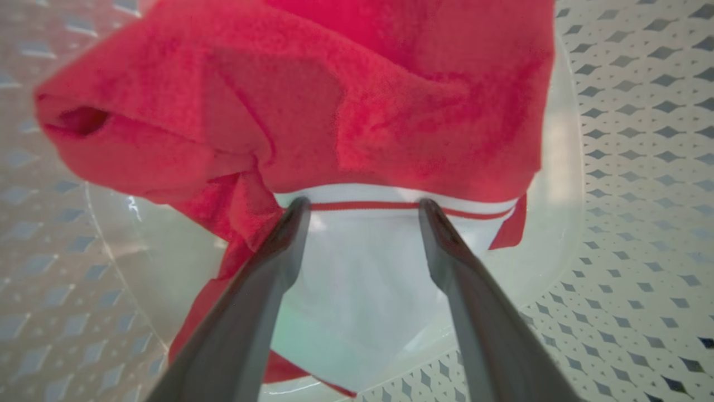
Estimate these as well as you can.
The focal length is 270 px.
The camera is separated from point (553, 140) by 176 millimetres.
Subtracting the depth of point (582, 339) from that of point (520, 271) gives 37 millimetres.
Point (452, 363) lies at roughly 170 millimetres from the camera.
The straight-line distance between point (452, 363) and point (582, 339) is 80 millimetres.
